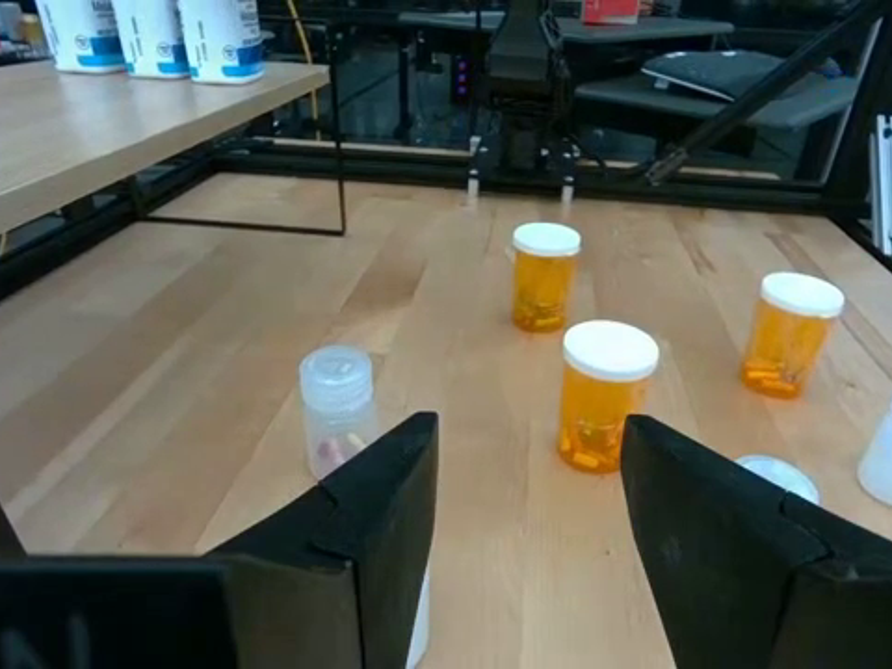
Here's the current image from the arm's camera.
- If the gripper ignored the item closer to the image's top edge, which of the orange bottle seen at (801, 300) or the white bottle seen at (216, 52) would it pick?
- the orange bottle
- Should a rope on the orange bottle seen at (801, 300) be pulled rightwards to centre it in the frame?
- no
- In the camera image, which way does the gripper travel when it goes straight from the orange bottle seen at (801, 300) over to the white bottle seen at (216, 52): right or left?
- left
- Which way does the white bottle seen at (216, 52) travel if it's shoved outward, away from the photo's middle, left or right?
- left
